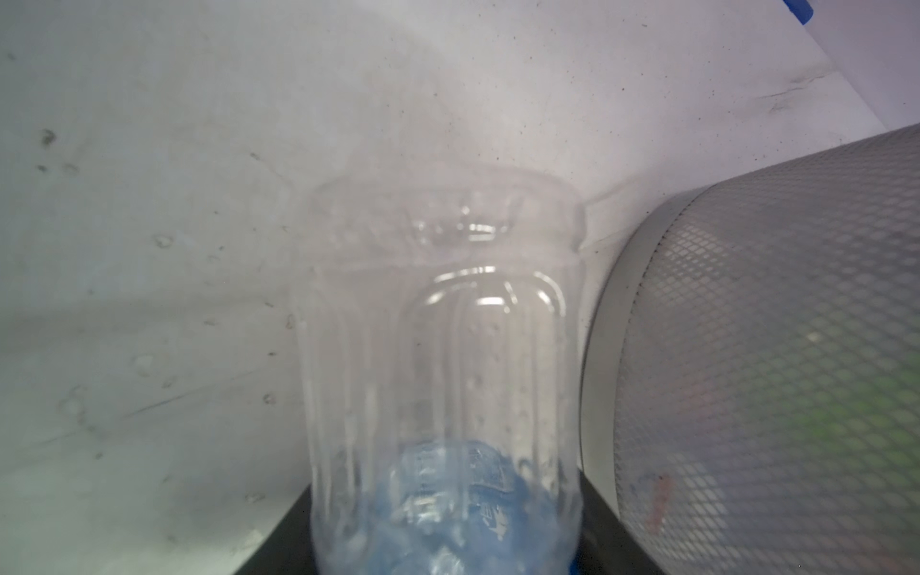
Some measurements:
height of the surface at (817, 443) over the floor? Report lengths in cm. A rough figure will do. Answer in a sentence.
Its height is 8 cm.
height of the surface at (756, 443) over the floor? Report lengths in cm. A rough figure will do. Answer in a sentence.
Its height is 6 cm.
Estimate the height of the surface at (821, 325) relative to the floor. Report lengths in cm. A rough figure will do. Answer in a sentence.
It's 7 cm up.
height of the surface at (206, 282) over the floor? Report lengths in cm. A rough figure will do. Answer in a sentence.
It's 0 cm up.
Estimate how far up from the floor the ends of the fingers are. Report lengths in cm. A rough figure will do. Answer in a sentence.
The tips are 2 cm up.
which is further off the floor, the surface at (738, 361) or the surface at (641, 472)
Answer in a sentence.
It's the surface at (738, 361).
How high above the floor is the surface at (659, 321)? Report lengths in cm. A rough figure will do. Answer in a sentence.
It's 3 cm up.
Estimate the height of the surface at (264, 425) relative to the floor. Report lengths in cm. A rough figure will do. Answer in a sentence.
It's 0 cm up.
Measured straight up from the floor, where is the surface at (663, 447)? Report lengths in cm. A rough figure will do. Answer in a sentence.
Its height is 4 cm.
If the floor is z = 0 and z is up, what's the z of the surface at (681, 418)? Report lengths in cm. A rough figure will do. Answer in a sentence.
Its height is 4 cm.
